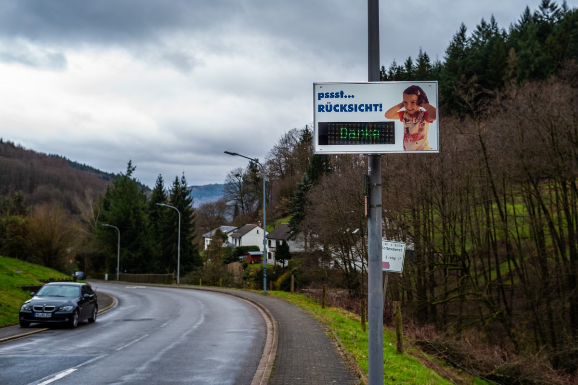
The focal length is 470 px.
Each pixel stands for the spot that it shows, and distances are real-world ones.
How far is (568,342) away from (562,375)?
5.59 feet

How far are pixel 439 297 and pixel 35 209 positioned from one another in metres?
42.9

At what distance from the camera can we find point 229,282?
4706cm

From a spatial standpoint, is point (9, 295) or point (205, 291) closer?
point (9, 295)

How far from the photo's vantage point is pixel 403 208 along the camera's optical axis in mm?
23484

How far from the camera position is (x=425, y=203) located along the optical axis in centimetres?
2325

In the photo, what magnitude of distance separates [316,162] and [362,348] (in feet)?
123

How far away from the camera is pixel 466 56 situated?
55219 mm

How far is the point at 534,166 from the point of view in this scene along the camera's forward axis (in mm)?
21594

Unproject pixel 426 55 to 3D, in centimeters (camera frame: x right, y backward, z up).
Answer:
(2017, -6938, 2017)

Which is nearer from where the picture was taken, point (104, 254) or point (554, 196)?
point (554, 196)

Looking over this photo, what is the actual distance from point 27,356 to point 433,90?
1041 centimetres

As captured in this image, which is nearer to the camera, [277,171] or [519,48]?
[519,48]

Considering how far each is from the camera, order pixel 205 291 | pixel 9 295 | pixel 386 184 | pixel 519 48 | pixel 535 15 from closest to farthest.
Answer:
pixel 9 295
pixel 386 184
pixel 205 291
pixel 519 48
pixel 535 15

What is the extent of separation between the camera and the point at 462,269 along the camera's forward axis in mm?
22641

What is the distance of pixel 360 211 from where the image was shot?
27.5 metres

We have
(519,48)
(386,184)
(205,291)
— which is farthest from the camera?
(519,48)

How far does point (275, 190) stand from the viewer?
70562 millimetres

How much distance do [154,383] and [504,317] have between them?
18.9 metres

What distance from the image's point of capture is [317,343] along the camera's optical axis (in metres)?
12.6

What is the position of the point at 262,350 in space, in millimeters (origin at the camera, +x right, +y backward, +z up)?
(-688, -12125, -4071)

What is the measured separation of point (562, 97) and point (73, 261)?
69.1m

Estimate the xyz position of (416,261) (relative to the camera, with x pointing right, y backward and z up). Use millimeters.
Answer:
(6330, -23328, -3398)
